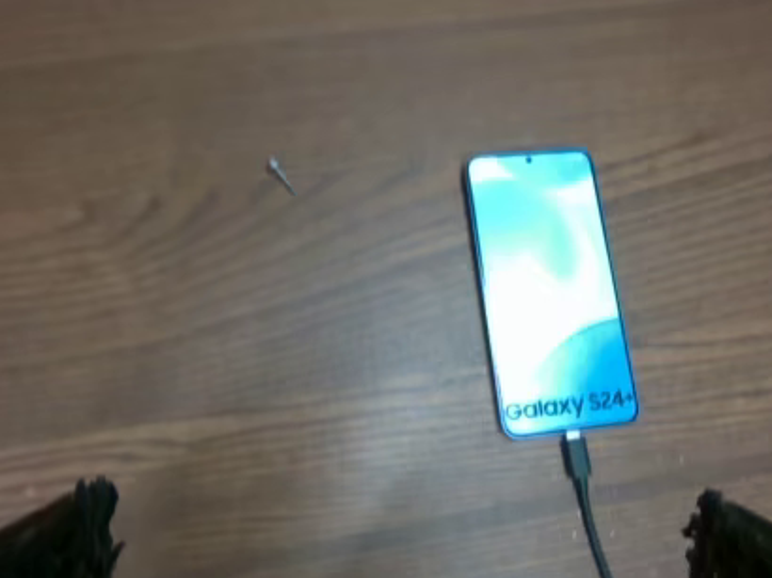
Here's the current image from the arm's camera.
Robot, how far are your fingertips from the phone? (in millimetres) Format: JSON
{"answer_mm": 255}
